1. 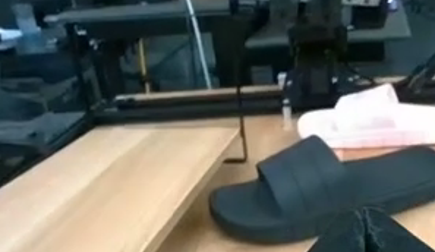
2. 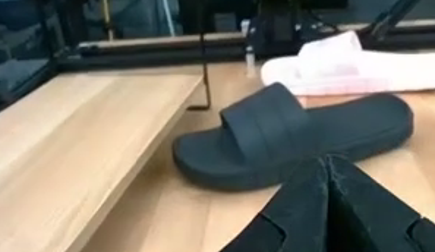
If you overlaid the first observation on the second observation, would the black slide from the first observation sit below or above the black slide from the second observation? below
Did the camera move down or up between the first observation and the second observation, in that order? down
